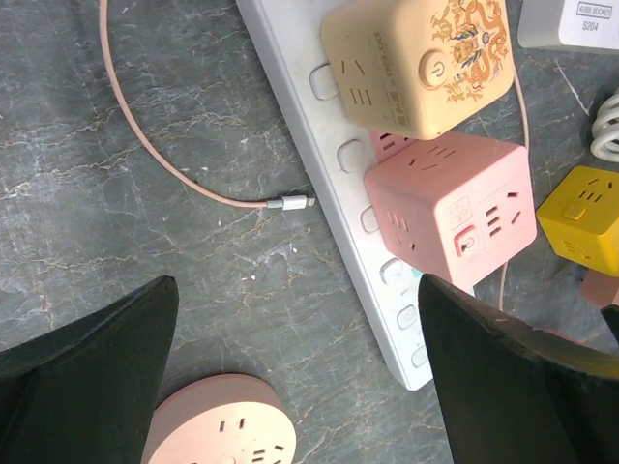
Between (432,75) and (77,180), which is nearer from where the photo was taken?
(432,75)

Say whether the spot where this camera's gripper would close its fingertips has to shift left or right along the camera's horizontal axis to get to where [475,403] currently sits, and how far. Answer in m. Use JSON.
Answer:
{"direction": "right", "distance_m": 0.045}

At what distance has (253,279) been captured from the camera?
0.261 metres

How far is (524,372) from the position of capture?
8.0 centimetres

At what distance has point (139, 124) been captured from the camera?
204 millimetres

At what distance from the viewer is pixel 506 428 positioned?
0.088 meters

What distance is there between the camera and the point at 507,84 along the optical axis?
0.596ft

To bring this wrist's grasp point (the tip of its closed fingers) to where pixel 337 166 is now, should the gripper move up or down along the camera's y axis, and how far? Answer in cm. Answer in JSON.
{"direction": "up", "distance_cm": 5.4}

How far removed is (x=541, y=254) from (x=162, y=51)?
0.354 metres

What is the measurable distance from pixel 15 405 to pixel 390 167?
195 millimetres

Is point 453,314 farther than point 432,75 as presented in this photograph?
No

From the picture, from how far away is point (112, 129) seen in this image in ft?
0.655

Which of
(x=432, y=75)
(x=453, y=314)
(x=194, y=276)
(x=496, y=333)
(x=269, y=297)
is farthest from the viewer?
(x=269, y=297)

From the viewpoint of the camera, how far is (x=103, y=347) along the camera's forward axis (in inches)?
3.62

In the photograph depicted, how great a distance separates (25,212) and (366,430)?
1.003ft

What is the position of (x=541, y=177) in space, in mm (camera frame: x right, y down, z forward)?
(191, -45, 347)

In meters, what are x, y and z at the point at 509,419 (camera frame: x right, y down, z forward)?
(0.041, 0.039, 0.086)

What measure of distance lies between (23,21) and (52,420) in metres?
0.173

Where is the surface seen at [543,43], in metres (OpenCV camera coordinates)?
(0.155, -0.125, 0.279)

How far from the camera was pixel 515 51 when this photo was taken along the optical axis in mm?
292

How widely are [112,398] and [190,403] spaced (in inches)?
6.67

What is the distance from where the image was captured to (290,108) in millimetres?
214

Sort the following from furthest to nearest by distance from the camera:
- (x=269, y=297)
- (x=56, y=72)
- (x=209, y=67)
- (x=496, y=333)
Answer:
(x=269, y=297), (x=209, y=67), (x=56, y=72), (x=496, y=333)

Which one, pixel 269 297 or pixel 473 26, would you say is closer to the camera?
pixel 473 26

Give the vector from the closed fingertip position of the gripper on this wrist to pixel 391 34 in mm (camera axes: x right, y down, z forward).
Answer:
(35, -91, 3)

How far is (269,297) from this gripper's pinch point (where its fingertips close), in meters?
0.126

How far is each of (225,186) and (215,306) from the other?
0.250ft
